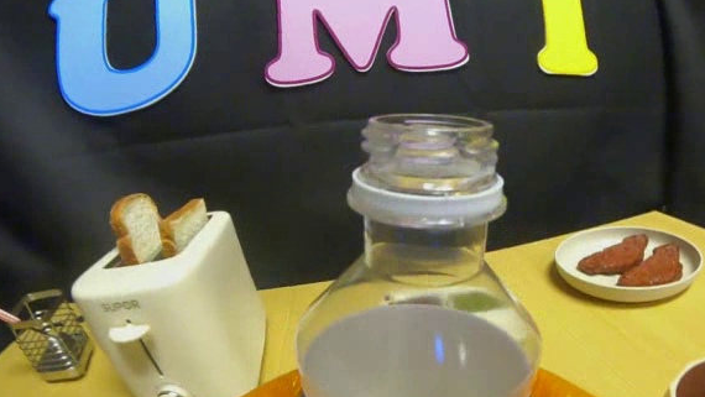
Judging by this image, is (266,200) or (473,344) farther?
(266,200)

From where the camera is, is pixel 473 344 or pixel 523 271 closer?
pixel 473 344

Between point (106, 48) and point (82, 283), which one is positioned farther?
point (106, 48)

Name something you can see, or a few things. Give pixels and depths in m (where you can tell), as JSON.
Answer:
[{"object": "small wire basket", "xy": [52, 337]}, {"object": "plate", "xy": [628, 264], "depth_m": 0.421}, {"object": "white toaster", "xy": [176, 330], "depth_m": 0.265}, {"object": "clear plastic bottle", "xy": [418, 343]}]

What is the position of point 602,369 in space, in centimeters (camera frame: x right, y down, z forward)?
(21.5, 17.8, 27.9)

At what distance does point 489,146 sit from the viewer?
78mm

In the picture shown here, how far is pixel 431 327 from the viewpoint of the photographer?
0.081 meters

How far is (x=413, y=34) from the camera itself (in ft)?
2.033

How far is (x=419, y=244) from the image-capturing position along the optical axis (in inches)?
3.21

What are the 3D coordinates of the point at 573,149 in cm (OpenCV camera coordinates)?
(44.1, -11.7, 72.5)

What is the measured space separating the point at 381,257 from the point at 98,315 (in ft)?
0.897

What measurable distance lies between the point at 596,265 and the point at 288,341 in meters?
0.389

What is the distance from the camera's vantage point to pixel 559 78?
69.2cm

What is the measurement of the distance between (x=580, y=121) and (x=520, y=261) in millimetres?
405

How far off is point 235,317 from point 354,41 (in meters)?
0.497

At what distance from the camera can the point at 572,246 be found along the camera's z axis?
1.640 feet

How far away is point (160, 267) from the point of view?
0.277 m

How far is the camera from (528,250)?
1.884 feet
